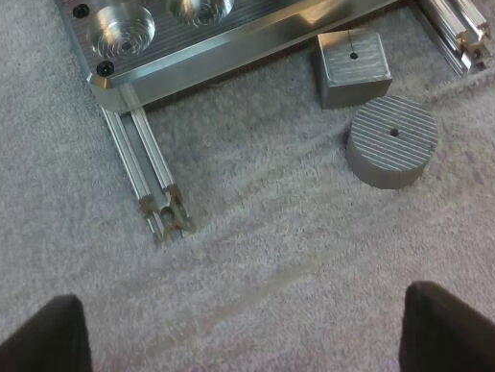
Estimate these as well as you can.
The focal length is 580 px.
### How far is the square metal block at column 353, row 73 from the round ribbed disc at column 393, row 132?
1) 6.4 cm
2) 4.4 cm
2

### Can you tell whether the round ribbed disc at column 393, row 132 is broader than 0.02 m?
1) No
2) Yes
2

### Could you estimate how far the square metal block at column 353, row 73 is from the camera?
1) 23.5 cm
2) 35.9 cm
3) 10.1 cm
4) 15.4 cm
2

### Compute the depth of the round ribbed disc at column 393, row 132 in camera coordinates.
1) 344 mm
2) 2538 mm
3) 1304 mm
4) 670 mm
1

